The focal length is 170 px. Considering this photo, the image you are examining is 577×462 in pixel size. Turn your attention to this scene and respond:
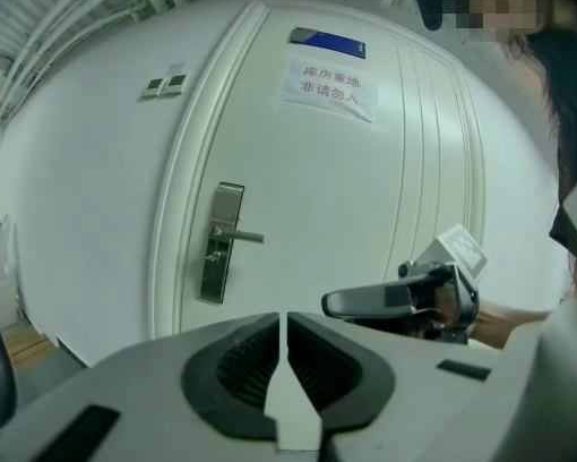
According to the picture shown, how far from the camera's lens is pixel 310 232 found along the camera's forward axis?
47.3 cm

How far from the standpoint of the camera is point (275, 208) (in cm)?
46.8

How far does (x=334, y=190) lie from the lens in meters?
0.473

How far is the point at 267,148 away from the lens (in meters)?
0.463

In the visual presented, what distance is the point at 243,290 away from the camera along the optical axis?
0.468 m

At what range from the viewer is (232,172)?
461mm

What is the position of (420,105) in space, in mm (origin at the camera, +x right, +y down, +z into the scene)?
(512, -479, 477)

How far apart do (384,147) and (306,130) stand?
0.835 feet

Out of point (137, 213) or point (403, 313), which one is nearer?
point (403, 313)

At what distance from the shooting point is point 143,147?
0.450 metres

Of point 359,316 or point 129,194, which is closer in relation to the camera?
point 359,316

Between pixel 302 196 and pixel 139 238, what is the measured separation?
0.543 m

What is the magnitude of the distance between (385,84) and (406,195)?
0.429m

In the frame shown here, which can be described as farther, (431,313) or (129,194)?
(129,194)

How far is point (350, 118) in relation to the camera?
46.9 cm

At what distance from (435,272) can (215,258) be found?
47.0cm

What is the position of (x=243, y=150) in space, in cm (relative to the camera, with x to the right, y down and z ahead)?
(-12.9, -23.8, 46.1)

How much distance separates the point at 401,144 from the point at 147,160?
85.4cm

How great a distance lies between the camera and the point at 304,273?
47.5 cm

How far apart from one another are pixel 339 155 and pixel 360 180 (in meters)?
0.095

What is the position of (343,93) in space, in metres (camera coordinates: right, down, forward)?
(0.186, -0.457, 0.465)
